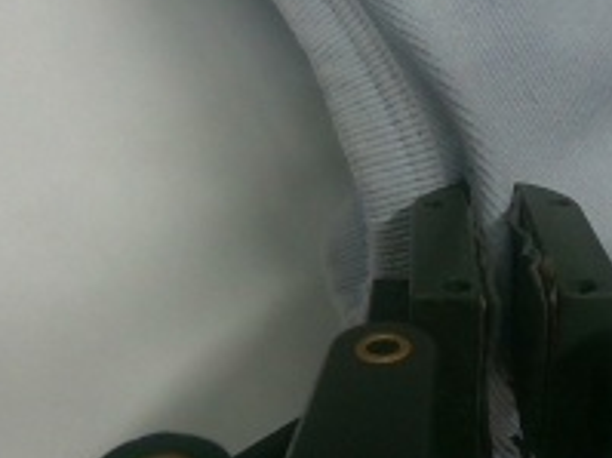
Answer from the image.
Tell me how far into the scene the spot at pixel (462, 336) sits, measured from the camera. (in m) Looking through the camera, the spot at pixel (462, 336) is about 0.079 meters away.
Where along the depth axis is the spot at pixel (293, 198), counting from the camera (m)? The distance from the camera to the spot at pixel (293, 198) is 0.153 meters.
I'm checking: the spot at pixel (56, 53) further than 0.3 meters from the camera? no
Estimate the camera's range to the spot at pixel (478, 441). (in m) The estimated depth of the spot at pixel (478, 441) from the camera is 0.080 meters.
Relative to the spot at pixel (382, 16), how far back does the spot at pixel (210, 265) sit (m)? Compared with the spot at pixel (382, 16), the spot at pixel (210, 265) is farther from the lens by 0.024 meters.
